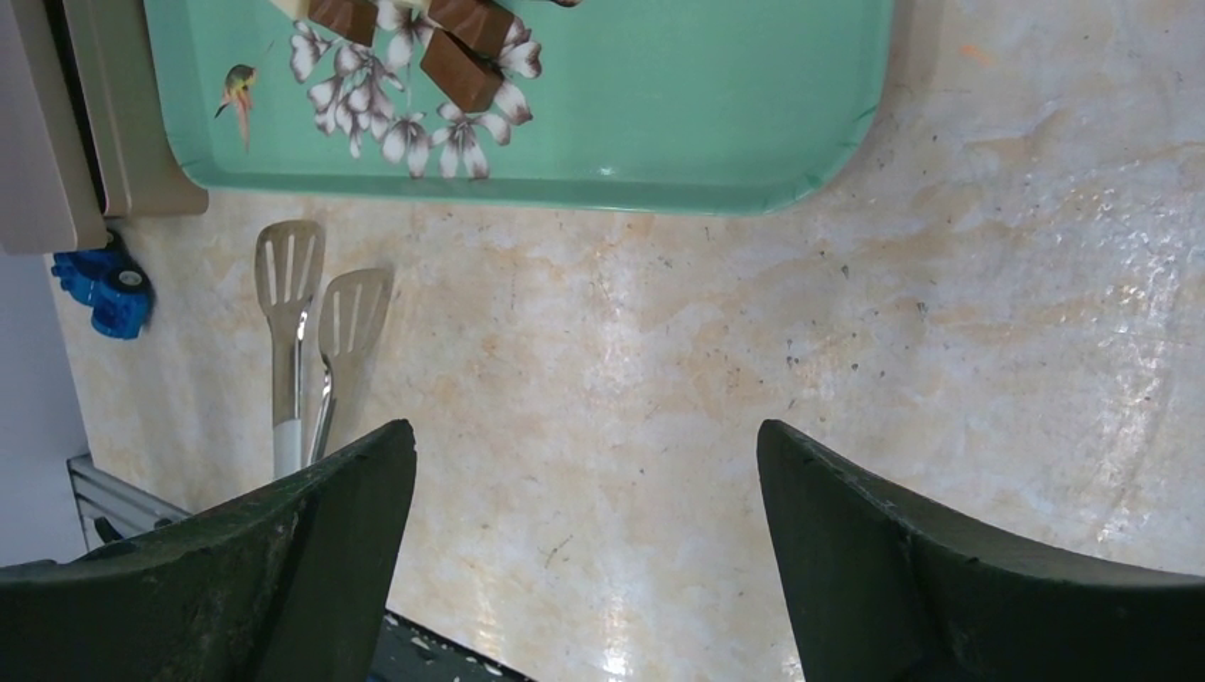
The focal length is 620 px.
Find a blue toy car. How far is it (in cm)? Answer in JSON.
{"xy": [103, 277], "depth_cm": 49.2}
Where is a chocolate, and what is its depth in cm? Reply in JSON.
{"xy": [466, 77], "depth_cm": 27.3}
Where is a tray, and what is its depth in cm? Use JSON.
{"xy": [684, 107], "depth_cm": 24.4}
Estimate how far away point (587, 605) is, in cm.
33.6
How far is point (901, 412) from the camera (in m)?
0.23
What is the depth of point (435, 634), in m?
0.41
